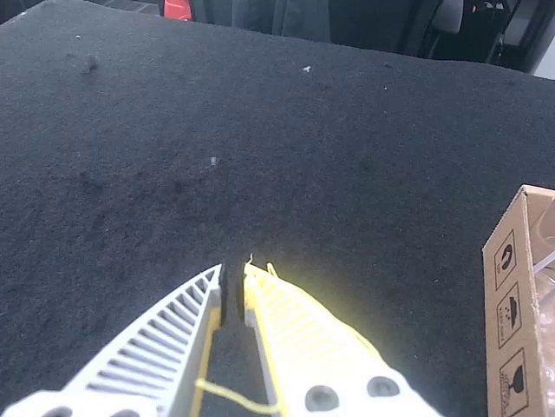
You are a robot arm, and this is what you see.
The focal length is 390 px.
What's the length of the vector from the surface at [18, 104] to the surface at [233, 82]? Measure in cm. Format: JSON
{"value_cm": 21.3}
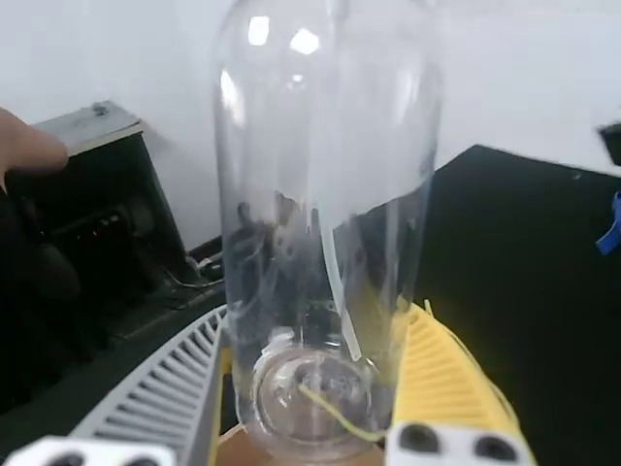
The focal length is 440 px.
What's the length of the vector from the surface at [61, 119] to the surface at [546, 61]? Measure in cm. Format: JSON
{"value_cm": 165.1}
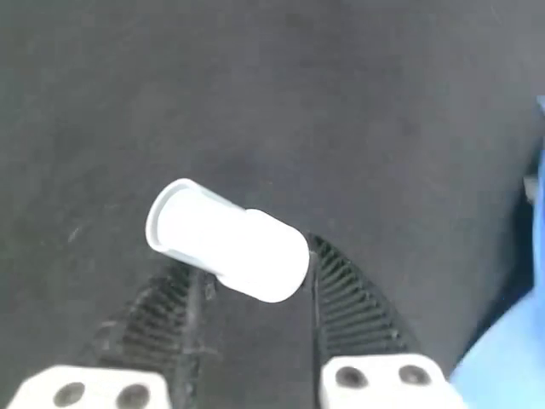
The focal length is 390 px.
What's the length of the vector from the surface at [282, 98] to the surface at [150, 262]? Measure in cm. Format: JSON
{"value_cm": 6.8}
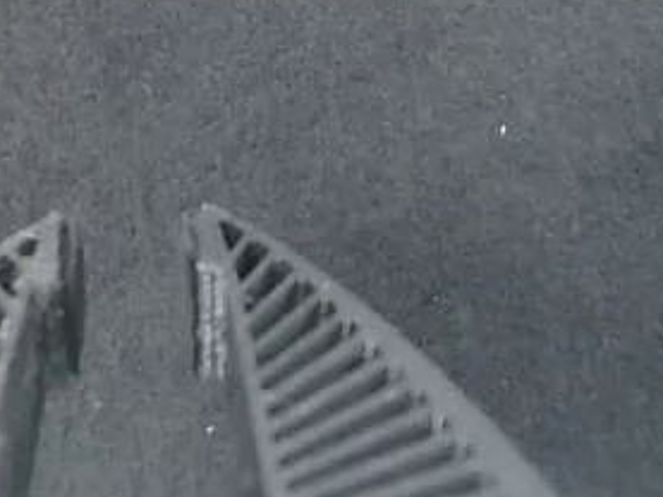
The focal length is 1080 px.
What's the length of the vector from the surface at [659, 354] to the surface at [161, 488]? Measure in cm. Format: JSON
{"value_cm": 8.4}
